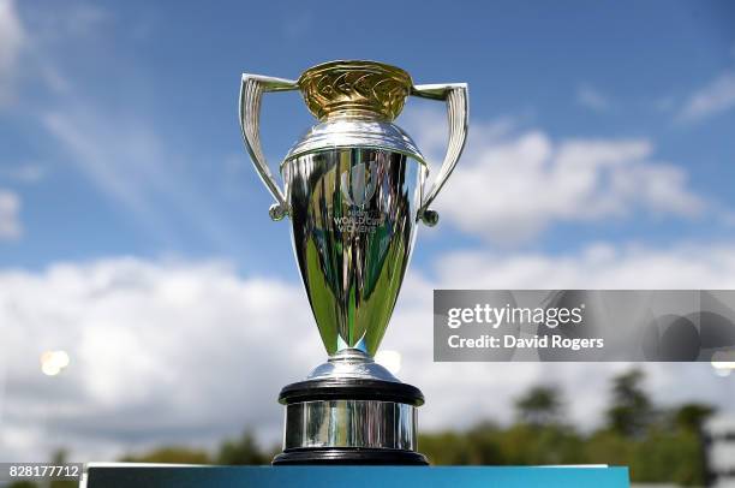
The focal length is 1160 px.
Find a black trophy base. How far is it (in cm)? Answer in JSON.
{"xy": [350, 457], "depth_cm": 130.5}
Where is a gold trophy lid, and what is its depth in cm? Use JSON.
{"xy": [354, 89], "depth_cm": 146.7}
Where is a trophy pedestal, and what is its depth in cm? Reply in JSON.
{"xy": [351, 416], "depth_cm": 133.2}
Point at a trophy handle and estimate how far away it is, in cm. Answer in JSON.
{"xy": [254, 131], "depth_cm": 148.1}
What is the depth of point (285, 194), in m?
1.464
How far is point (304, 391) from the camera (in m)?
1.356
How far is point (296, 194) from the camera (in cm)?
143.2
